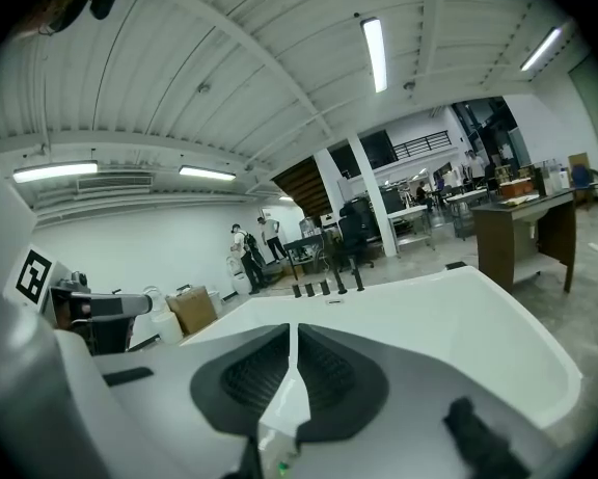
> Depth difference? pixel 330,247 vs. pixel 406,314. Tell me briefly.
Close to 267cm.
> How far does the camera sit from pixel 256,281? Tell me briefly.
Close to 380cm.
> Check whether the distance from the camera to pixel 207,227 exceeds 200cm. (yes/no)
Yes
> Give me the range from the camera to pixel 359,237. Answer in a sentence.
Pixel 359,237 sits about 295cm away.
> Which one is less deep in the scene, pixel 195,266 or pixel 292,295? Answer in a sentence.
That would be pixel 292,295.
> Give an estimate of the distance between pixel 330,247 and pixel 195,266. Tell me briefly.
About 314cm, straight-line.
